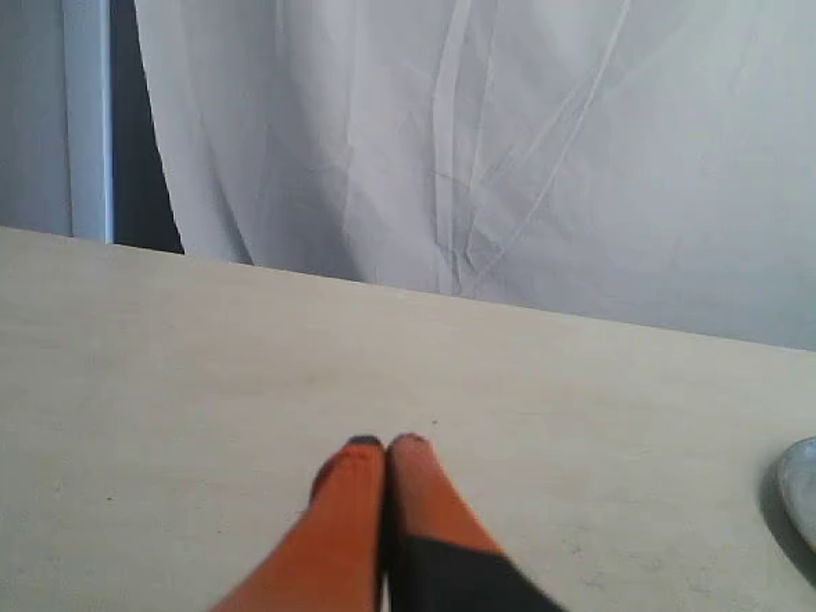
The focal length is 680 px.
Find the shiny steel plate and give the pixel. Return JSON.

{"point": [808, 489]}

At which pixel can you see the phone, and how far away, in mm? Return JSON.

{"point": null, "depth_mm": null}

